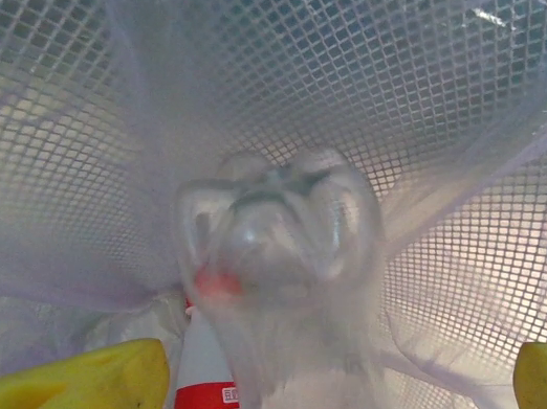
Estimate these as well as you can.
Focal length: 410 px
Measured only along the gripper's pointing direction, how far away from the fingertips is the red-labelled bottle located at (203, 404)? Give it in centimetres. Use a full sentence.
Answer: Ignoring sideways offset, the red-labelled bottle located at (203, 404) is ahead of the fingertips along the gripper's pointing direction by 7.0cm.
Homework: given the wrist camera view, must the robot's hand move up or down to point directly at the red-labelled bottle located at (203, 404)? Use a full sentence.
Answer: In the wrist camera frame, the gripper points at the red-labelled bottle located at (203, 404) by going down.
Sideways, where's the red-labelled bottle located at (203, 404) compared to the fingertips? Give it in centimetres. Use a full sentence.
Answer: The lateral shift required before the jaws line up with the red-labelled bottle located at (203, 404) is 6.8cm to the left.
